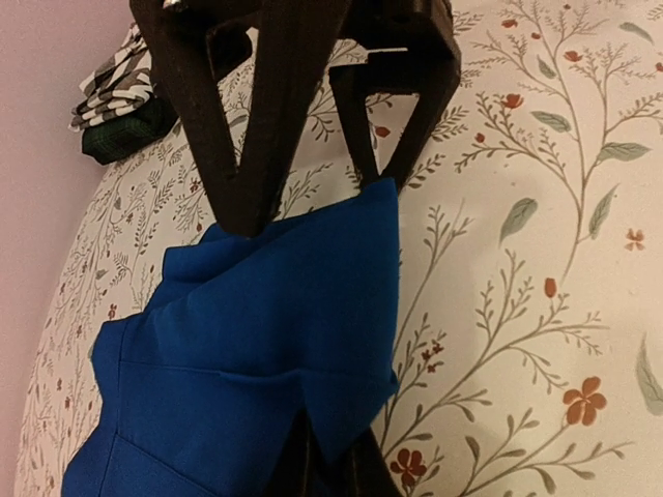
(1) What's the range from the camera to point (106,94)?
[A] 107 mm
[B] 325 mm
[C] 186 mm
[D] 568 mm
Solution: B
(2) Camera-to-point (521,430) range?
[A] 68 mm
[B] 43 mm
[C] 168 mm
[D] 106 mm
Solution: D
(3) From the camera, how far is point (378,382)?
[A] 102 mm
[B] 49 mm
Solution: A
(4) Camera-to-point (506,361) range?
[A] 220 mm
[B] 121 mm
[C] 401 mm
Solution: B
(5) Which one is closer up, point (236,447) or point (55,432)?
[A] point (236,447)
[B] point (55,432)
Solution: A
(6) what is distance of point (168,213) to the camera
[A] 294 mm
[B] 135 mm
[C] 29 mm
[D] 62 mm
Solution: A
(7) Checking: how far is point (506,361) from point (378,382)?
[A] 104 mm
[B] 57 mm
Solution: B
